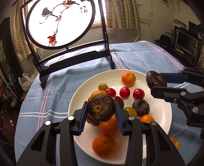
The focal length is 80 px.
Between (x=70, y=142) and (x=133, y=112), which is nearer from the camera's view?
(x=70, y=142)

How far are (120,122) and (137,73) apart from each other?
19.4cm

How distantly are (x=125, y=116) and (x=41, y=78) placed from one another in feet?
1.262

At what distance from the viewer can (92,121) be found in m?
0.143

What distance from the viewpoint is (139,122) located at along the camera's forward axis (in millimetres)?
66

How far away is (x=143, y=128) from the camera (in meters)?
0.063

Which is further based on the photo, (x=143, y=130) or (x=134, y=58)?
(x=134, y=58)

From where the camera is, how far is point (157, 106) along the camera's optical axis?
163mm

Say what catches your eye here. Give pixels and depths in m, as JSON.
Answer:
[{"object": "white plate", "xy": [163, 114], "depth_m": 0.135}]

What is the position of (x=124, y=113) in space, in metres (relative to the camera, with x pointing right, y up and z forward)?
(0.028, -0.035, 0.086)

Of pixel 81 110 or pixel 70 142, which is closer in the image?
pixel 70 142

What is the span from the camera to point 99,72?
318 mm

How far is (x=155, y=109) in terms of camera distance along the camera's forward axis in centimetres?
16.1

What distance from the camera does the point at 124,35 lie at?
0.881 meters

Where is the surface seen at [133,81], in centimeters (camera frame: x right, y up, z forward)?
(9.3, 0.6, 21.2)

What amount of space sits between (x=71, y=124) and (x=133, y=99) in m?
0.176

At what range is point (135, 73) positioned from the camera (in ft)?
0.761

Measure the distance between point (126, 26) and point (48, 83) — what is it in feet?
2.983
